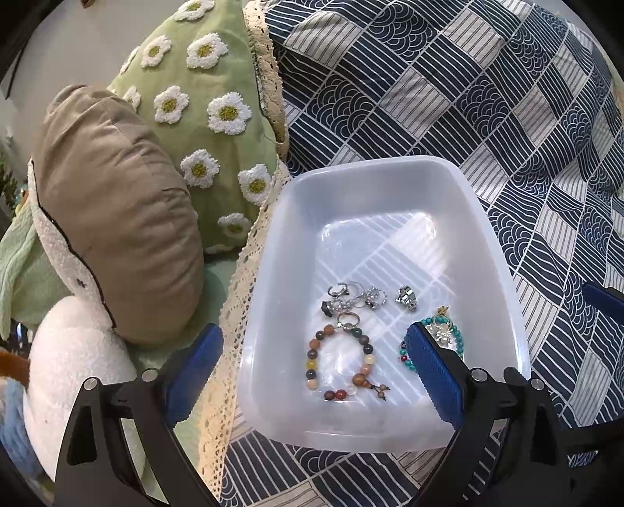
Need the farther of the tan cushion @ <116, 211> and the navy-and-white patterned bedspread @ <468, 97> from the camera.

The navy-and-white patterned bedspread.

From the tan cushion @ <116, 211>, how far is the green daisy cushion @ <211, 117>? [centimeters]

~13.5 cm.

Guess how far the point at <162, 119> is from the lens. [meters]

~0.192 m.

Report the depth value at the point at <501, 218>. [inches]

~9.4 in.

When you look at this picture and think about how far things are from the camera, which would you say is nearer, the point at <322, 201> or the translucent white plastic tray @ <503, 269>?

The translucent white plastic tray @ <503, 269>.

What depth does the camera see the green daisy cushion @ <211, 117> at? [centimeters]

~19.9 cm.

